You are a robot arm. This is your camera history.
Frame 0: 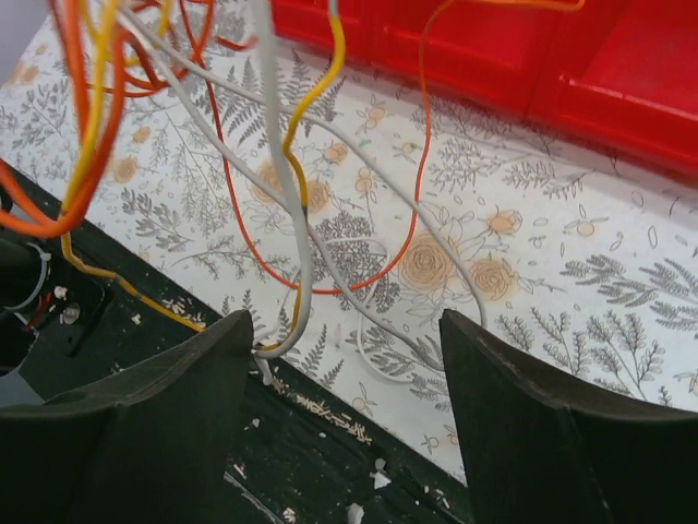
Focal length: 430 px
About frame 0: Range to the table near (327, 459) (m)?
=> 0.280
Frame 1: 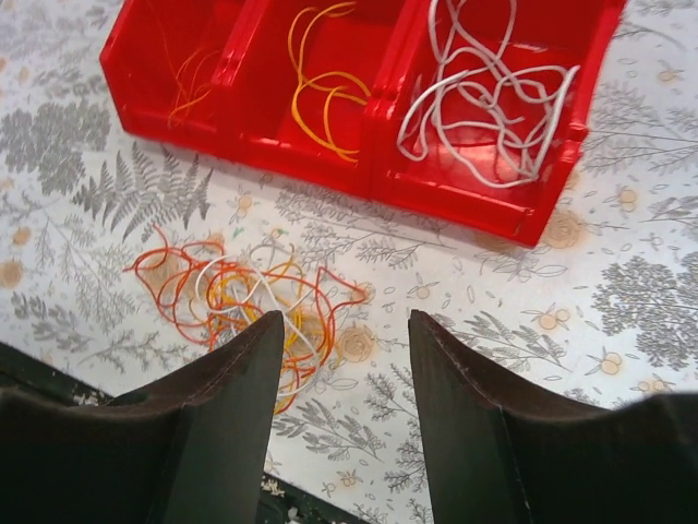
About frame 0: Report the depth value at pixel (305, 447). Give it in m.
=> 0.287
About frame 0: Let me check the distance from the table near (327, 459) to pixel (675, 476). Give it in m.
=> 0.259
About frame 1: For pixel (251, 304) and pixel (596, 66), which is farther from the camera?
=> pixel (251, 304)
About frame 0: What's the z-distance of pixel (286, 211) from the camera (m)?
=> 0.336
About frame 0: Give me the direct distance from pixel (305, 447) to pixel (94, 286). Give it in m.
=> 0.251
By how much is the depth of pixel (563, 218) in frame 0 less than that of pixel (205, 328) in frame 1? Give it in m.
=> 0.096
